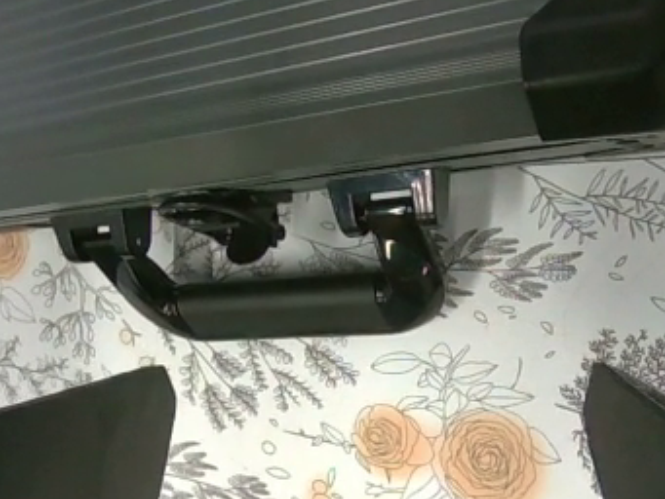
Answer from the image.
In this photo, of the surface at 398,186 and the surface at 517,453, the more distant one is the surface at 517,453.
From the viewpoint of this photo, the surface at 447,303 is 11 in away.
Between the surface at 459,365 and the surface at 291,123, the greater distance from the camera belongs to the surface at 459,365.
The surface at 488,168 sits 11 in from the camera.
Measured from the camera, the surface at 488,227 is 11 in away.
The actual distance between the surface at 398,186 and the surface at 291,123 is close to 2 in.
